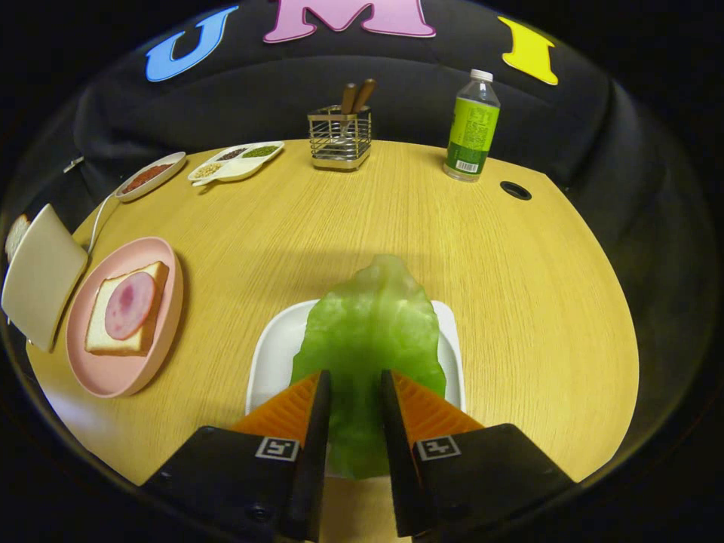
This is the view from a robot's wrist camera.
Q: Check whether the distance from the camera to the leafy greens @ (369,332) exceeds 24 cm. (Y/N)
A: N.
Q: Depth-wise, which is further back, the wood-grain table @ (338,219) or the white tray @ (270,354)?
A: The wood-grain table.
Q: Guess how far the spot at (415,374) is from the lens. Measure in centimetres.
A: Approximately 14.0 cm.
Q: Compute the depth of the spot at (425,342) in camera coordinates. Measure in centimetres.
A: Approximately 15.0 cm.
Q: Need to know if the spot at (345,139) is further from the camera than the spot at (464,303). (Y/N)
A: Y.
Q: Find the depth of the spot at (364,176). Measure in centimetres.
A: Approximately 34.0 cm.
